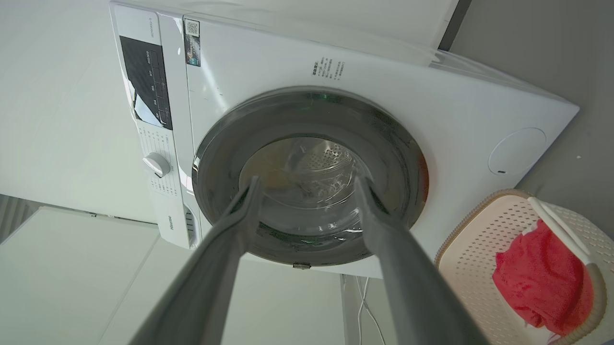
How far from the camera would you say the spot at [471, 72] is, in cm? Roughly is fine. 42 centimetres
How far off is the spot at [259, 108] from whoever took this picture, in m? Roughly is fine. 0.38 metres
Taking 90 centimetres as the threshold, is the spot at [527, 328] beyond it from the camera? no
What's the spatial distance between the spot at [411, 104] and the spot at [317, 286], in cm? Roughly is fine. 132 centimetres
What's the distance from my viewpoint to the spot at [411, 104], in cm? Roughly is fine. 41 centimetres
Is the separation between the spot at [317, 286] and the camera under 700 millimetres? no
